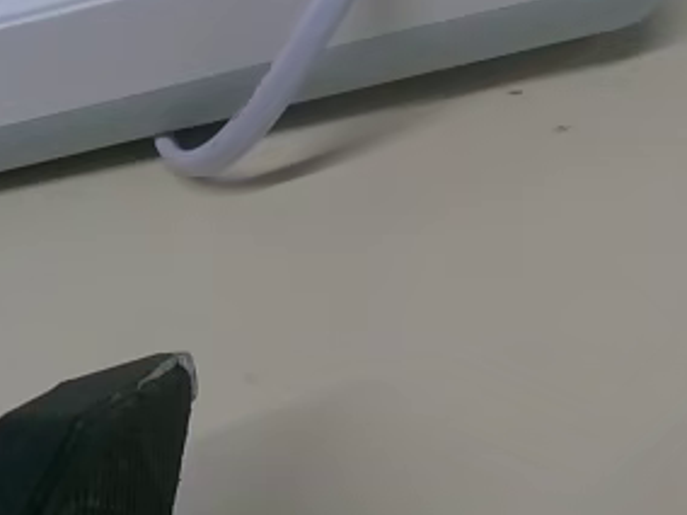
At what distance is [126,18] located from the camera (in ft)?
0.517

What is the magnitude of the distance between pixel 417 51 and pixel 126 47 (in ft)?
0.156

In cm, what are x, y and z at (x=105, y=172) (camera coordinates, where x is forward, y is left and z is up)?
(17.7, 4.2, 1.5)

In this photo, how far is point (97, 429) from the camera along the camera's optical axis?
0.260ft

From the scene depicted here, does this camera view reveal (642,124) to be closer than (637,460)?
No

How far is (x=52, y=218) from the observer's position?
0.171 m

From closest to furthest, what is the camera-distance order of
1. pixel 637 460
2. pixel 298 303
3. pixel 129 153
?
pixel 637 460 → pixel 298 303 → pixel 129 153

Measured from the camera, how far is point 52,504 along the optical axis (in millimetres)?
70

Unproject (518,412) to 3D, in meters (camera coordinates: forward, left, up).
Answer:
(0.113, -0.021, -0.019)

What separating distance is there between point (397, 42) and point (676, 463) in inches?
3.40

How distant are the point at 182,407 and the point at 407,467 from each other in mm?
30

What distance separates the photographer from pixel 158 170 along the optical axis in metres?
0.173

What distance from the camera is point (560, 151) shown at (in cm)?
14.9

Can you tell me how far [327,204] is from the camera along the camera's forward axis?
0.507ft

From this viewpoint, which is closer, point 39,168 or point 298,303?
point 298,303

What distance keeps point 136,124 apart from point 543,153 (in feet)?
0.231

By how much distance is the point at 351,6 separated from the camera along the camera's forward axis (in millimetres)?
154

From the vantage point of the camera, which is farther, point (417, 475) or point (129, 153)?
point (129, 153)

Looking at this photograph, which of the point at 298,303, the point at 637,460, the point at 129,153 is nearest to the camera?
the point at 637,460

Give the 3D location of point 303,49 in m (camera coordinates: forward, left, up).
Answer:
(0.146, 0.006, 0.031)

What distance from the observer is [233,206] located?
6.32 inches

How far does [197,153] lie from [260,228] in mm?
17

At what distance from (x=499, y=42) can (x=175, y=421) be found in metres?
0.096
